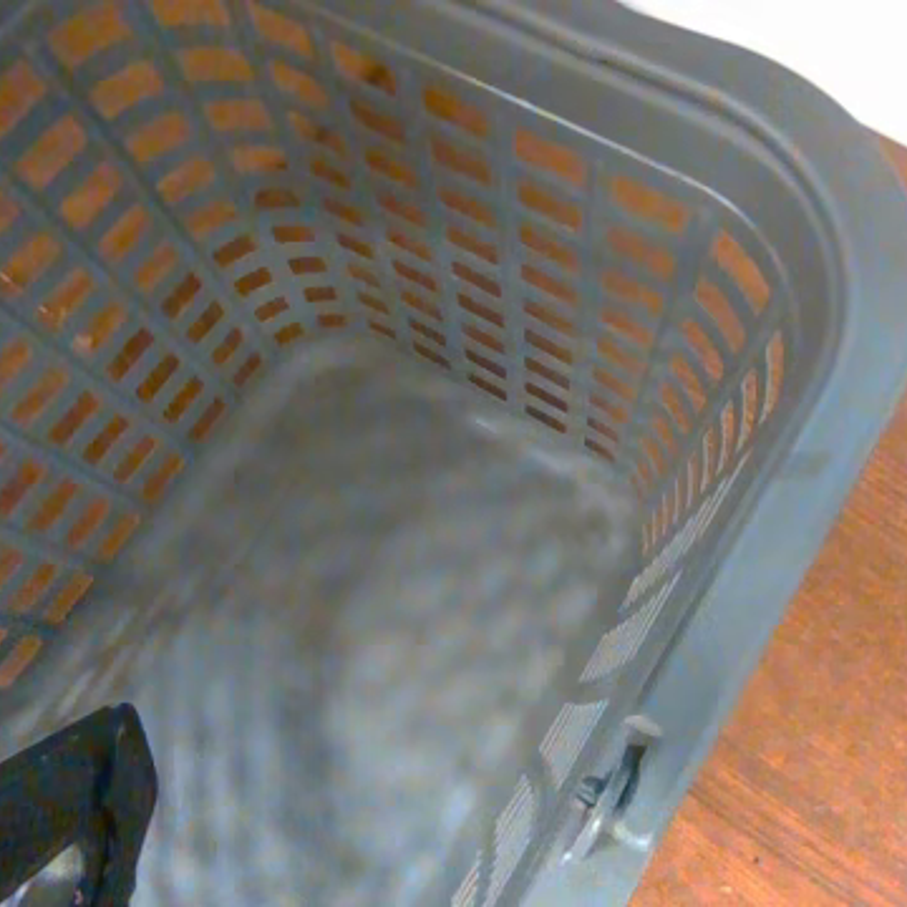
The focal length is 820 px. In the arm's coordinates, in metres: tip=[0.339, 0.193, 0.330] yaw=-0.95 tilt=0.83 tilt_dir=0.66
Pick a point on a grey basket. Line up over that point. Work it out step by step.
Grey basket: pixel (107, 192)
Spot straight below the gripper: (566, 757)
Error right in the picture ~ -0.195 m
Error up in the picture ~ 0.218 m
Picture right, in the arm's axes = (cos(yaw), sin(yaw)) = (cos(-0.95), sin(-0.95)) = (0.582, -0.813)
Picture up, in the arm's axes = (-sin(yaw), cos(yaw)) = (0.813, 0.582)
Move = error right * picture right + error up * picture up = -0.195 * (0.582, -0.813) + 0.218 * (0.813, 0.582) = (0.064, 0.285) m
Goal = tip + move = (0.339, 0.193) + (0.064, 0.285) = (0.403, 0.478) m
Distance to move = sqrt(0.064**2 + 0.285**2) = 0.292 m
Lined up before moving (within 0.02 m)? 0.292 >= 0.02, so no
